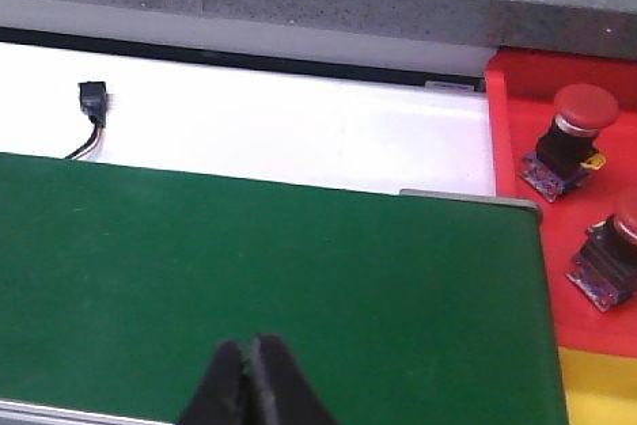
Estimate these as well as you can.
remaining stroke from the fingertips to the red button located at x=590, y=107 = 308 mm
